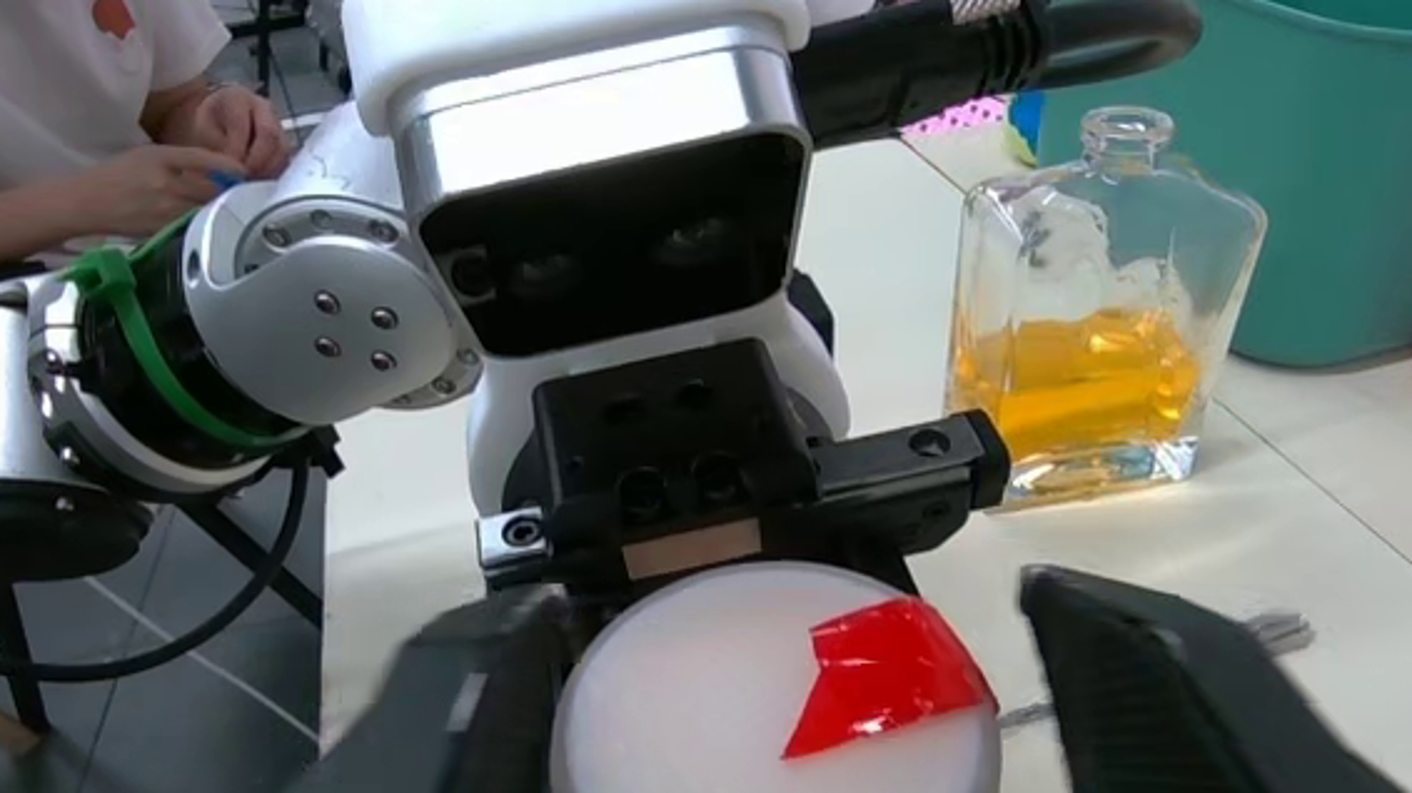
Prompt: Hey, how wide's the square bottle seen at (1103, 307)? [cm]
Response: About 10.1 centimetres across.

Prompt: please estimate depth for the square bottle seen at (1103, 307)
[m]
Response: About 0.356 metres from the camera.

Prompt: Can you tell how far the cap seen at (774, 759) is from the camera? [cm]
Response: Estimated at 8.7 centimetres.

